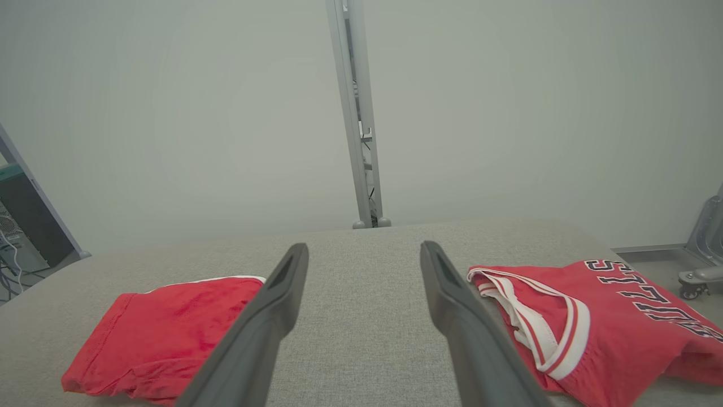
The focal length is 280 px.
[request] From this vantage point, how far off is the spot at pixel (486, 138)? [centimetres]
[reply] 68.9 centimetres.
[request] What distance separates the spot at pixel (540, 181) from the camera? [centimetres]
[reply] I'd say 72.5 centimetres.
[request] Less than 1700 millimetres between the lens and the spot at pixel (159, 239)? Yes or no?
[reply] yes
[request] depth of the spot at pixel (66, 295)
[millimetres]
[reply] I'd estimate 479 millimetres.
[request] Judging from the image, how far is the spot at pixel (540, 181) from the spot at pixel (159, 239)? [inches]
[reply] Estimated: 43.9 inches.
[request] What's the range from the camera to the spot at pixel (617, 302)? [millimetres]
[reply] 258 millimetres or so.
